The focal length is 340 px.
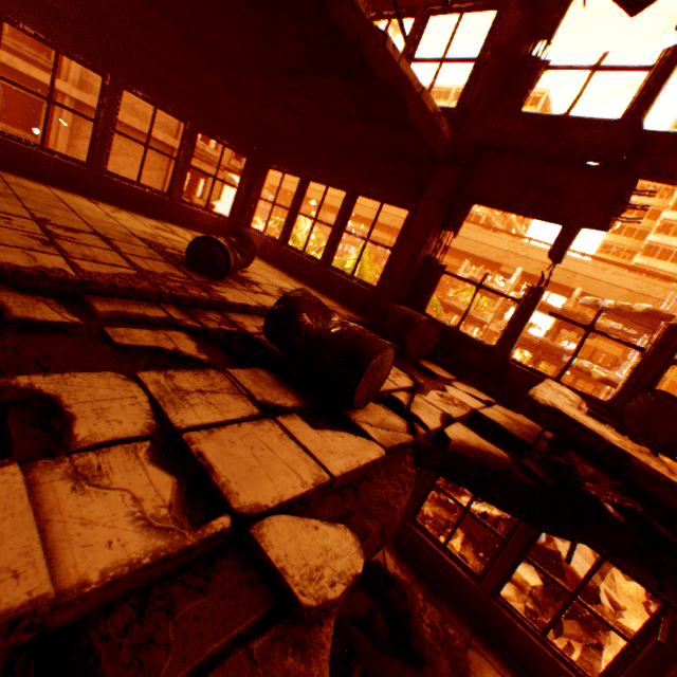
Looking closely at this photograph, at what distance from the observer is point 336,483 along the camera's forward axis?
5.66 feet

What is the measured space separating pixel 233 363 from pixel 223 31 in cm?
410

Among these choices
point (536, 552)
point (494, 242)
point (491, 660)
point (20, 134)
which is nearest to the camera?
point (491, 660)

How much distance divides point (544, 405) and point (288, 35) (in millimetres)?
4274

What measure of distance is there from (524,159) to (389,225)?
4534cm

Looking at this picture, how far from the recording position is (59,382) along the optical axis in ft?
5.00

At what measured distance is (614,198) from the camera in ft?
13.0

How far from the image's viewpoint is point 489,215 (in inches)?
2156

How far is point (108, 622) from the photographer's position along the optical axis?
0.88 metres

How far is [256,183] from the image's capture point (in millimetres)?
8039

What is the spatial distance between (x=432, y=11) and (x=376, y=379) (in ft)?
21.5

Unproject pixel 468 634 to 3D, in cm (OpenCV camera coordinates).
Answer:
(172, 392, 449)

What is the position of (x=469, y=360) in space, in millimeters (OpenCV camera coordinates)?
(1900, 315, 4922)

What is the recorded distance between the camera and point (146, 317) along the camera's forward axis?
2.56 meters

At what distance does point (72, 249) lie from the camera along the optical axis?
118 inches

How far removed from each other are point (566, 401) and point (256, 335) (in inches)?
116

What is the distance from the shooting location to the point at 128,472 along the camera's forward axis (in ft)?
4.05

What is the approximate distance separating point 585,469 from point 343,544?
84.3 inches

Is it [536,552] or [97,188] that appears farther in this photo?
[536,552]

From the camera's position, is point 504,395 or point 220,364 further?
point 504,395

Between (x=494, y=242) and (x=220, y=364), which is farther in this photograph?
(x=494, y=242)

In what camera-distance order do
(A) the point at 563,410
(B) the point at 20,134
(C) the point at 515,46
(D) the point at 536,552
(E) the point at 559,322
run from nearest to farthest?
(A) the point at 563,410 < (C) the point at 515,46 < (B) the point at 20,134 < (D) the point at 536,552 < (E) the point at 559,322

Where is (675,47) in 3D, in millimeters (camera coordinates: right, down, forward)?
(3810, -3296, 3828)
